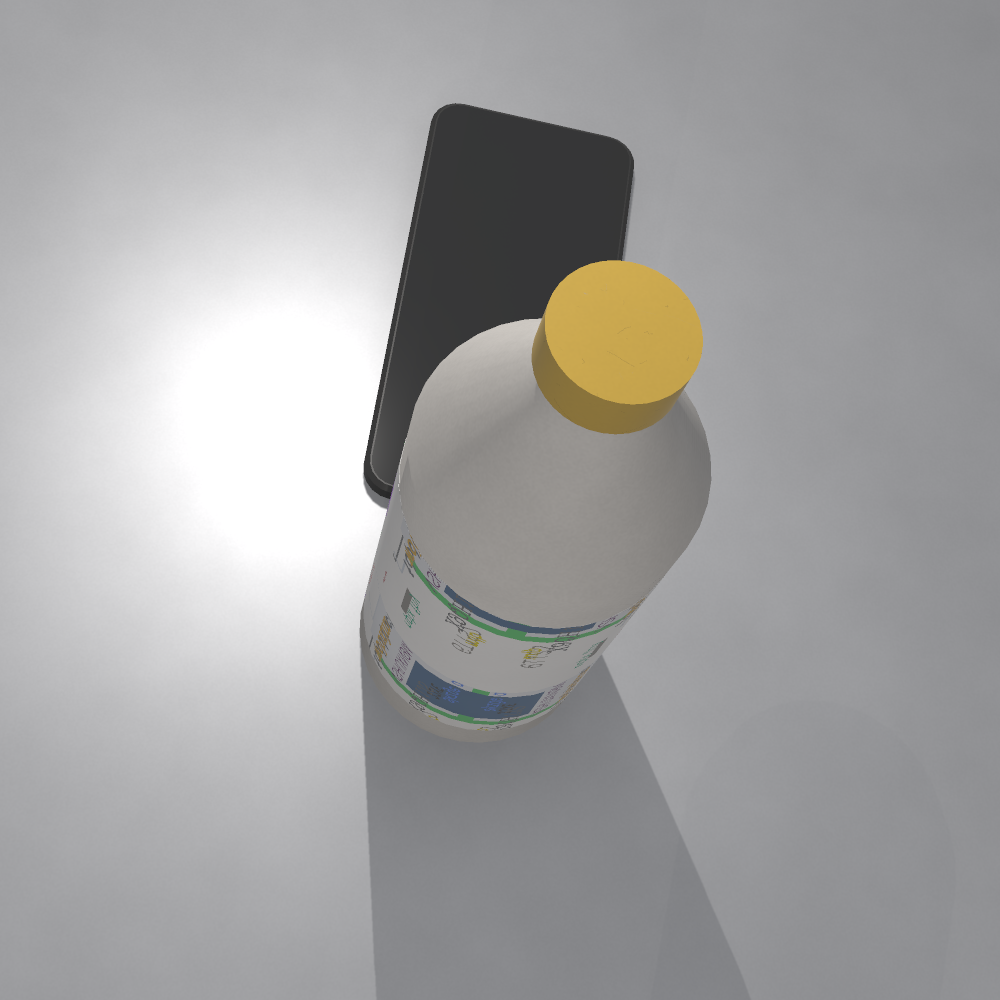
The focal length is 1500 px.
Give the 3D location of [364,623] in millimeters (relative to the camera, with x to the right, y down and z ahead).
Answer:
(-38, 35, 425)

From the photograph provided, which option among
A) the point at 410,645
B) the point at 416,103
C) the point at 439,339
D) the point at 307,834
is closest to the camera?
the point at 410,645

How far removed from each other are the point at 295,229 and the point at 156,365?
6.6 centimetres

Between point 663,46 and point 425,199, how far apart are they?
11.8cm

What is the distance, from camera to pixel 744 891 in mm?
430

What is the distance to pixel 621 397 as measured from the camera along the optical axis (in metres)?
0.271

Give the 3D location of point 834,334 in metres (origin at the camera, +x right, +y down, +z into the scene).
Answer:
(0.113, -0.056, 0.507)

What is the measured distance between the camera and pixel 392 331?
47.1 centimetres

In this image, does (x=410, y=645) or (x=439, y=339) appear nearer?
(x=410, y=645)

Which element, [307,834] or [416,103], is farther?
[416,103]

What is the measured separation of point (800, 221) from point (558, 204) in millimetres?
89

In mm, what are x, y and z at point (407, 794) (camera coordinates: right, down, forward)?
(-26, 83, 425)

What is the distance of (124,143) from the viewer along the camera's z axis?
0.489 metres

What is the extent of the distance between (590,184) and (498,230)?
0.038m

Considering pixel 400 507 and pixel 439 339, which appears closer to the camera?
pixel 400 507

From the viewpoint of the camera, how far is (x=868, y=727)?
456 millimetres

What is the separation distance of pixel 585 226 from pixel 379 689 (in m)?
0.171

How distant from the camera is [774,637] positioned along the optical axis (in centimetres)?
46.2

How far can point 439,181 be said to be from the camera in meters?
0.494

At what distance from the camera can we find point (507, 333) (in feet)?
1.049

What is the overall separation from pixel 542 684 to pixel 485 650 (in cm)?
3.2

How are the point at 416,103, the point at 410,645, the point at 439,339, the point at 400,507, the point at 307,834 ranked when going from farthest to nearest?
1. the point at 416,103
2. the point at 439,339
3. the point at 307,834
4. the point at 410,645
5. the point at 400,507

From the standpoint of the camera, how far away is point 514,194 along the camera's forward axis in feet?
1.632
